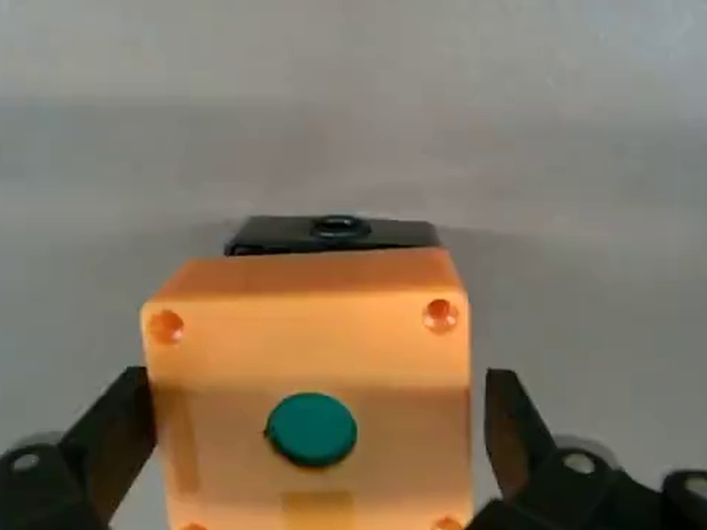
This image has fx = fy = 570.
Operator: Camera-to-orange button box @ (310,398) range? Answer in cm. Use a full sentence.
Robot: The orange button box appears at a camera distance of 13.1 cm.
